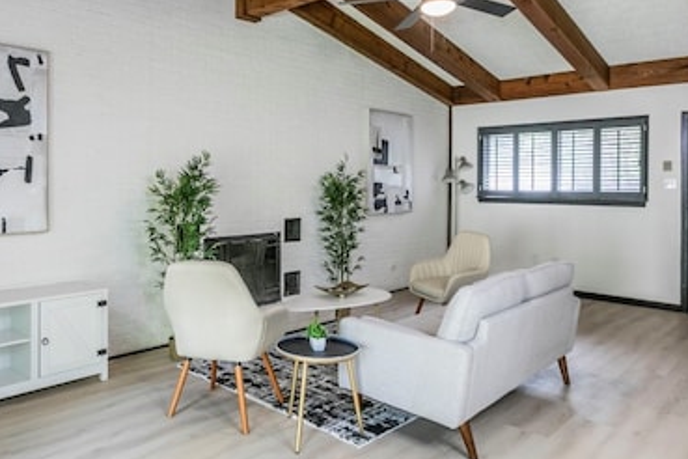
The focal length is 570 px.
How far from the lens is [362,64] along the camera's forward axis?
691cm

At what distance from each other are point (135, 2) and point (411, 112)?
14.0 ft

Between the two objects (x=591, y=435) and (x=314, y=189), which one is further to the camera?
(x=314, y=189)

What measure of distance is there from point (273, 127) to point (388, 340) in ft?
10.1

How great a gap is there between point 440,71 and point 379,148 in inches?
60.4

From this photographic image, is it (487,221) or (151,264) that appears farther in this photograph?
(487,221)

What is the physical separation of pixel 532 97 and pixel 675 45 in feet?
5.55

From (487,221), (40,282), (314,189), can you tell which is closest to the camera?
(40,282)

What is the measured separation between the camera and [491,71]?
24.9 feet

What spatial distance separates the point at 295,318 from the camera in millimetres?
5495

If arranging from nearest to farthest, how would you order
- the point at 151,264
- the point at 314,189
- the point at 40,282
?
the point at 40,282, the point at 151,264, the point at 314,189

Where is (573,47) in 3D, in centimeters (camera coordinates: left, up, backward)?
(-220, 180, -591)

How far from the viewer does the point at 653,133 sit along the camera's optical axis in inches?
272

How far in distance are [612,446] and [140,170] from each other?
3677 millimetres

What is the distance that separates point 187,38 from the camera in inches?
189

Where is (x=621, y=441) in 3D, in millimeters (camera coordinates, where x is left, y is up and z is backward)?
(-1494, -1153, -3561)

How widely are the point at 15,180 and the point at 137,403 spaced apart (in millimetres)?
1771

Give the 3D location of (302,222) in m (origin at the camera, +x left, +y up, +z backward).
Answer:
(0.47, 0.08, -6.17)

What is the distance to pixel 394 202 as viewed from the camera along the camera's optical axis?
7.49 meters

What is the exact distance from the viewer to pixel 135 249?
14.9 feet

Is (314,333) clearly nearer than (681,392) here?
Yes

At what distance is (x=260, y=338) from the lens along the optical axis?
3.36 m

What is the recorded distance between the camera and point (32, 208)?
12.5 feet
